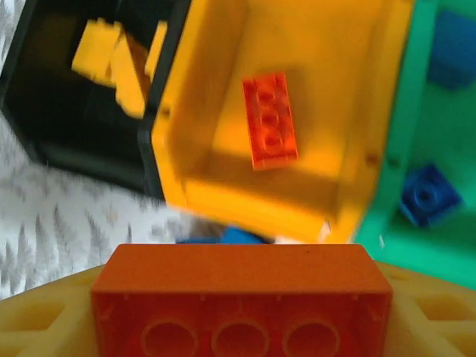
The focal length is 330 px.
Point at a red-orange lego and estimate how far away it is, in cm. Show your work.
Pixel: (240, 290)
Edges: (92, 300), (391, 300)
Span in the image = 391 - 92 = 299 px
Real span ~ 5.9 cm
Distance from the camera = focal length * real span / span in the image = 330 * 5.9 / 299 = 6.5 cm
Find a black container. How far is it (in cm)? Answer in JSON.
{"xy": [46, 140], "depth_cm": 24.9}
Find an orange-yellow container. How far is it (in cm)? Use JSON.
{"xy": [317, 25], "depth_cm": 25.4}
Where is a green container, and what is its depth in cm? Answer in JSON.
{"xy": [470, 137], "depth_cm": 22.2}
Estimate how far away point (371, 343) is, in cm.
6.8
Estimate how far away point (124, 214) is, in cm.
27.1
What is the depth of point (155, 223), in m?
0.26
